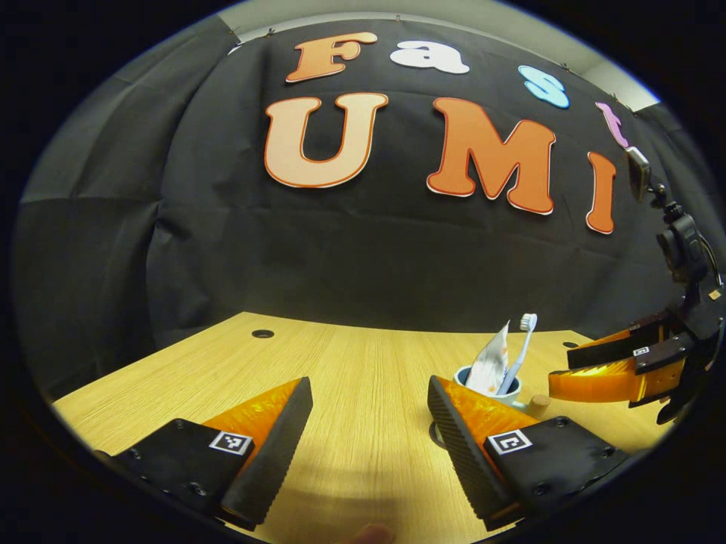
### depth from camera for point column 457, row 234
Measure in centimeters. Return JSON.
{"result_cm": 55.9}

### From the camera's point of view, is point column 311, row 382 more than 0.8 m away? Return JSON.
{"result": false}

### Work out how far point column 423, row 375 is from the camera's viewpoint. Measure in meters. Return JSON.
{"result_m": 0.404}

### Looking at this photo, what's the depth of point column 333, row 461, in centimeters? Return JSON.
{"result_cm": 18.7}

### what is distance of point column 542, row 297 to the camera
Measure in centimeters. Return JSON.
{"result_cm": 57.5}

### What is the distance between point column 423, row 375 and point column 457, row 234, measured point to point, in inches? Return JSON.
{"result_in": 15.0}

